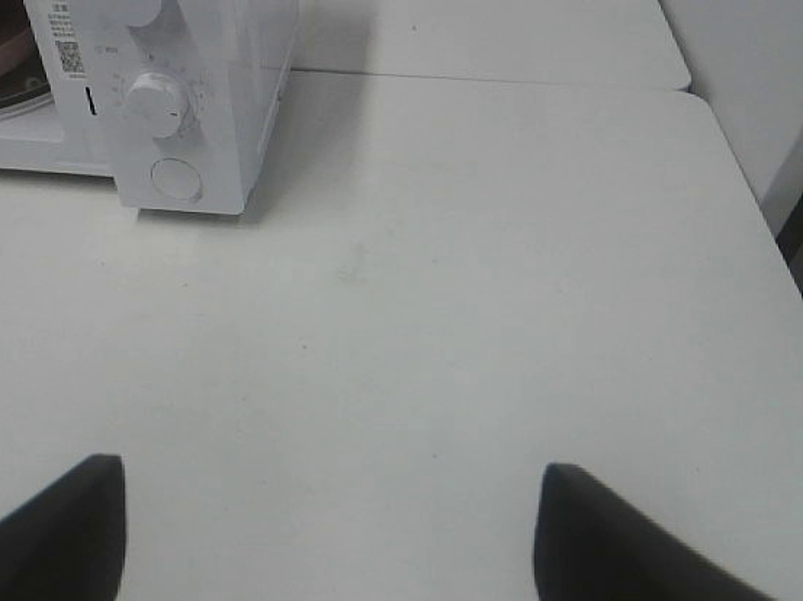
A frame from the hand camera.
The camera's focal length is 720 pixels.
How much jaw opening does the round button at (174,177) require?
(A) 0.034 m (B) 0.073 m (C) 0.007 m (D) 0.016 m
A
